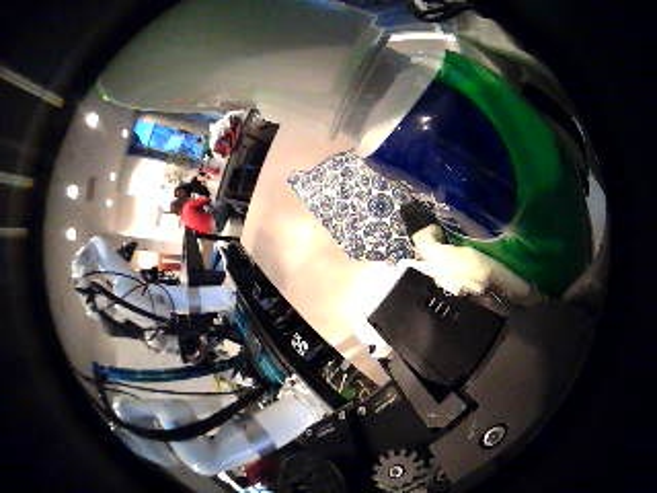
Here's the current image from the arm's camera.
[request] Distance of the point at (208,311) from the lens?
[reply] 17.5 inches
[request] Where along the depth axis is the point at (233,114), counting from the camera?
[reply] 42.9 inches
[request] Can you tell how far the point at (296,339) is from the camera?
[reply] 14.1 inches
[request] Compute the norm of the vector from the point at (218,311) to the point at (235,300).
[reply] 3.1 inches
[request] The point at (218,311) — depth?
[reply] 18.8 inches
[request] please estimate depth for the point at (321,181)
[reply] 12.8 inches
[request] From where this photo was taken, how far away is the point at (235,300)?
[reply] 19.8 inches
